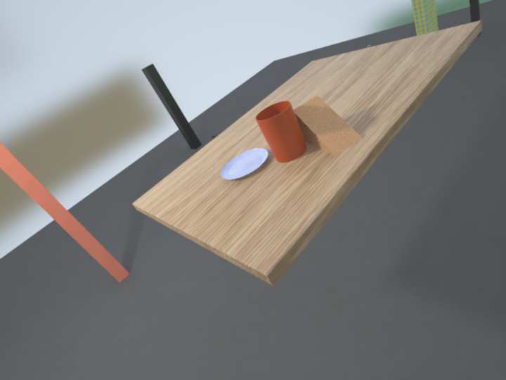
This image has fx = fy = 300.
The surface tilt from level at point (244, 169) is 1°.
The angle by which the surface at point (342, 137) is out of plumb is 58°.
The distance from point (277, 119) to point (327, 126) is 11.9 cm.
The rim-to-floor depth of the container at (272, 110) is 11.6 cm.
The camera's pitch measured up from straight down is 61°.
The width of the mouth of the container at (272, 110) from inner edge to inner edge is 8.5 cm.
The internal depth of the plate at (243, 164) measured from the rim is 0.8 cm.
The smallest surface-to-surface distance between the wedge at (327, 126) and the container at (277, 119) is 0.8 cm.
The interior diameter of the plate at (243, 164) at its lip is 13.7 cm.
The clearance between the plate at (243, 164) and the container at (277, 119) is 2.0 cm.
